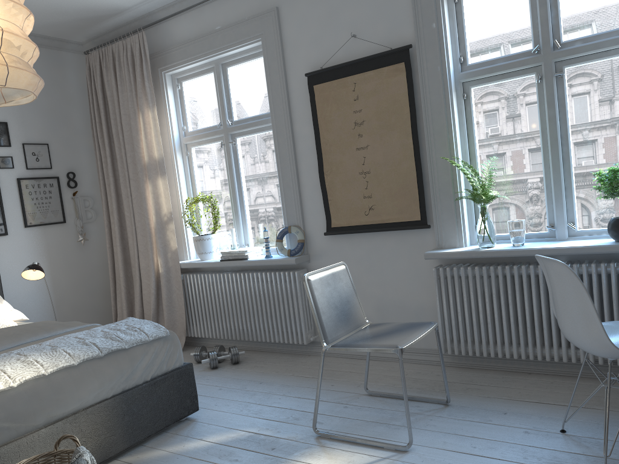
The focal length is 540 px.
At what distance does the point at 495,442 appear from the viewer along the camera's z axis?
2366 mm

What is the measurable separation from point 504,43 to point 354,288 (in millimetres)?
1681

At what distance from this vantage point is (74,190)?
4.88m

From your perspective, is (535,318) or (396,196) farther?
(396,196)

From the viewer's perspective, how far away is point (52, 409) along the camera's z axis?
7.63 feet

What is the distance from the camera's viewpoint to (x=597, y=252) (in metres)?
2.74

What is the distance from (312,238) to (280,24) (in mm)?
1549

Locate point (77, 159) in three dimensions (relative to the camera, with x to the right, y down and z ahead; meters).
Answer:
(-2.13, -0.76, 4.93)

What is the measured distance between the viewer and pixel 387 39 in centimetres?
339

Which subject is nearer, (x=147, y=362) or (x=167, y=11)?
(x=147, y=362)

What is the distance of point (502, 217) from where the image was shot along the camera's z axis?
3.27 metres

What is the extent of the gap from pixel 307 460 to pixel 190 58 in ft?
10.7

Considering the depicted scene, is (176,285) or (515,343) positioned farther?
(176,285)

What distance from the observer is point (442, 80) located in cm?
322

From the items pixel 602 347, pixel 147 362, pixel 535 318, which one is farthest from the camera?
pixel 535 318

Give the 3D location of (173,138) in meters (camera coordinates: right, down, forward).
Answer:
(-1.16, -0.89, 4.58)

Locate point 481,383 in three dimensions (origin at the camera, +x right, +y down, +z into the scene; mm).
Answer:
(982, 808, 3060)

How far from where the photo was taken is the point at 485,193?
306cm

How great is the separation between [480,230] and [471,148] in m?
0.54

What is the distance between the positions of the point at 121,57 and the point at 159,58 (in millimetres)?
308

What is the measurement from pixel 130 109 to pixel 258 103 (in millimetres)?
1107

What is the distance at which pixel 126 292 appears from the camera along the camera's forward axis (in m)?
4.70

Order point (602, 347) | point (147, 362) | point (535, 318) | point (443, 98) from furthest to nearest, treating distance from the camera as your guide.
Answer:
1. point (443, 98)
2. point (535, 318)
3. point (147, 362)
4. point (602, 347)
